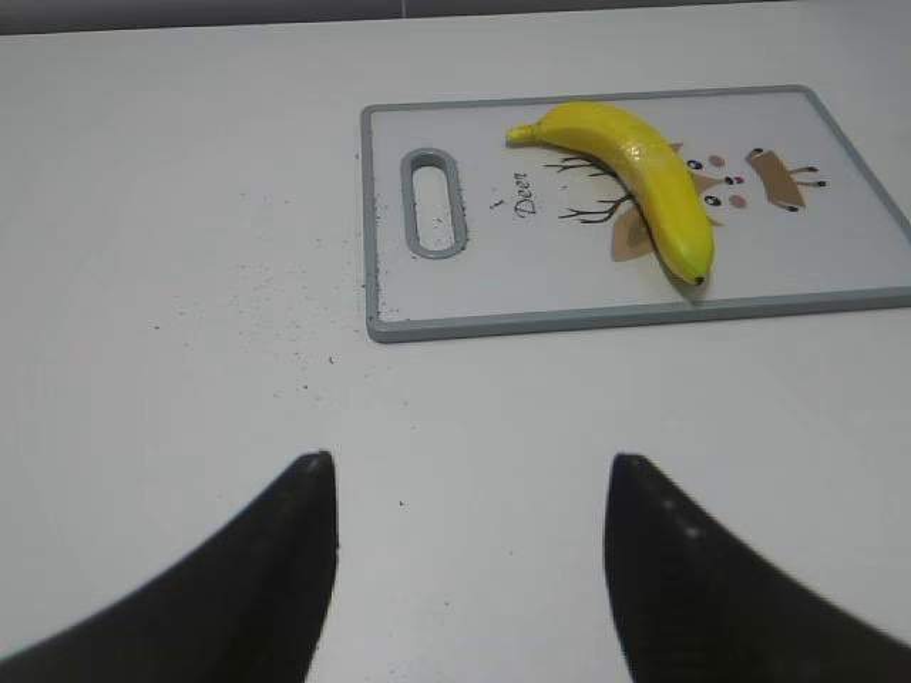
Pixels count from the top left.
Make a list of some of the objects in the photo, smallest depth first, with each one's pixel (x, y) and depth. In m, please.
1. yellow banana: [661, 182]; 0.441 m
2. gray cutting board: [555, 242]; 0.452 m

